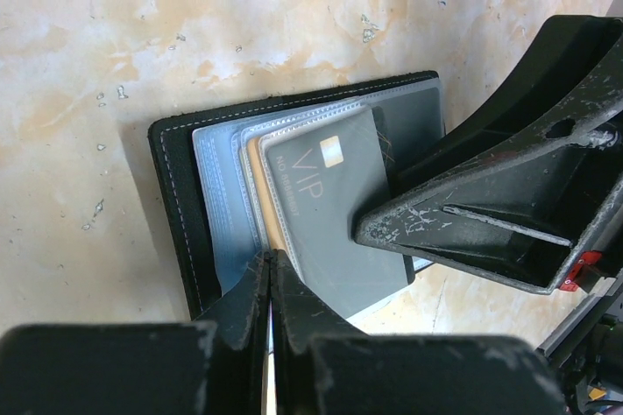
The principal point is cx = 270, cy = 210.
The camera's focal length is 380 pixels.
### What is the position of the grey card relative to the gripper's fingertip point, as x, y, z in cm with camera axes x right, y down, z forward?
(2.2, -3.6, 0.0)

